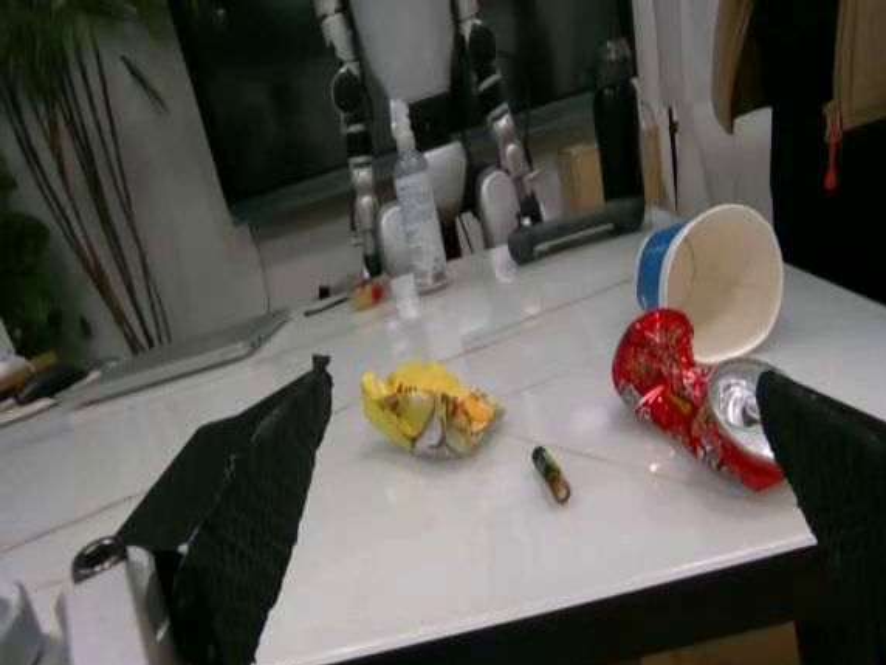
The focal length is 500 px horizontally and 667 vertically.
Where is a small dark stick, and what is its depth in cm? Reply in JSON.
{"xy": [550, 473], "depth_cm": 27.7}
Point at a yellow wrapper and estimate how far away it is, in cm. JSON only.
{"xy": [425, 413], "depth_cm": 33.8}
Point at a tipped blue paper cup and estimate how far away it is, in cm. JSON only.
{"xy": [722, 273], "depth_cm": 34.5}
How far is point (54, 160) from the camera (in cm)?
211.0
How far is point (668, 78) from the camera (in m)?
1.966
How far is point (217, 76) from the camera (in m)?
2.183
